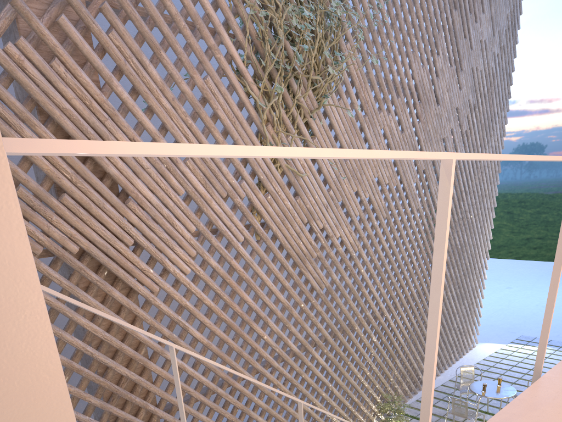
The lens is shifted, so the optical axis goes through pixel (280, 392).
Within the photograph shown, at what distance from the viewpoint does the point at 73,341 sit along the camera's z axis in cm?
163

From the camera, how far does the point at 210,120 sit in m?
1.87

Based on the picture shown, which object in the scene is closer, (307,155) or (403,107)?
(307,155)

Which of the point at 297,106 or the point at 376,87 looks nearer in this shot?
the point at 297,106

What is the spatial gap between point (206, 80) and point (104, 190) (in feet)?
2.20

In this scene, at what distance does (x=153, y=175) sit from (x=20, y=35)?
533 mm

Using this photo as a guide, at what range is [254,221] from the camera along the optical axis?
2.19 meters

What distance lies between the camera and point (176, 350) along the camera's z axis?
6.81 feet

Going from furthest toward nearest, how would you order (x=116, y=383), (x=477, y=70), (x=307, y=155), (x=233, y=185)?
(x=477, y=70) → (x=233, y=185) → (x=116, y=383) → (x=307, y=155)

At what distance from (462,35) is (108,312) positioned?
11.8ft

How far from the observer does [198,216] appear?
6.57ft

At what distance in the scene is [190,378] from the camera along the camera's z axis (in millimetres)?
2183

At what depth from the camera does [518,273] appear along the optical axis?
975cm

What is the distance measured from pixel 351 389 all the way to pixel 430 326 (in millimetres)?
2789

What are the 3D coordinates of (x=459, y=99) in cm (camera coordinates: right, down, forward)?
(144, -237, 365)

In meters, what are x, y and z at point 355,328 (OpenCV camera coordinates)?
(0.53, -0.45, 3.19)

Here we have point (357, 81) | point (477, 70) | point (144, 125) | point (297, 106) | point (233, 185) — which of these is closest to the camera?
point (144, 125)

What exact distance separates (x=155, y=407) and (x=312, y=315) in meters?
1.18

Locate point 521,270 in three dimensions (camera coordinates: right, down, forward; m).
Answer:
(5.38, -2.74, 10.09)

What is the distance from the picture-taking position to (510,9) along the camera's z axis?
4.07 m

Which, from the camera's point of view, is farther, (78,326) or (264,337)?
(264,337)

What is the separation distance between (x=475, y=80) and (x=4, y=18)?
3827 millimetres

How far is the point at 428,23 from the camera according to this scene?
3.02 metres
